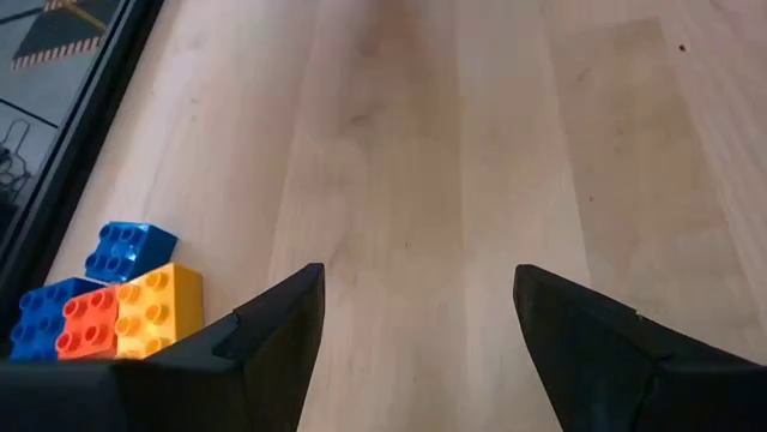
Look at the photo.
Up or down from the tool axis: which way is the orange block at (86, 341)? Down
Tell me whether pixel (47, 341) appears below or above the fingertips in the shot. Below
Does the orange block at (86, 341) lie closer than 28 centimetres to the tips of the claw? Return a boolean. True
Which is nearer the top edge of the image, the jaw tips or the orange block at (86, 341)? The jaw tips
